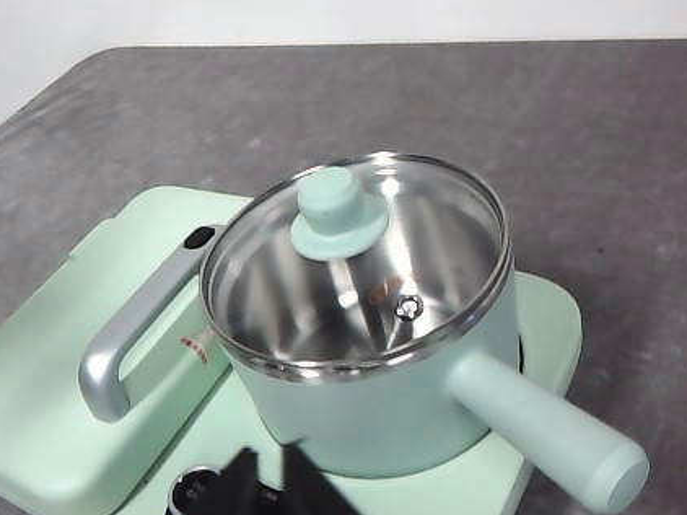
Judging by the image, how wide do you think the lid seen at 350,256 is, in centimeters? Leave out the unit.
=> 9.8
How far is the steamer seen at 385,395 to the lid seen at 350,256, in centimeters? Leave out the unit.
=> 7.0
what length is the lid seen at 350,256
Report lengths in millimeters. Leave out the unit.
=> 150
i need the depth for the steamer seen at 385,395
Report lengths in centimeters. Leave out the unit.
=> 32.7
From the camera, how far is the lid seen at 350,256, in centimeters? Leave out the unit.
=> 35.3
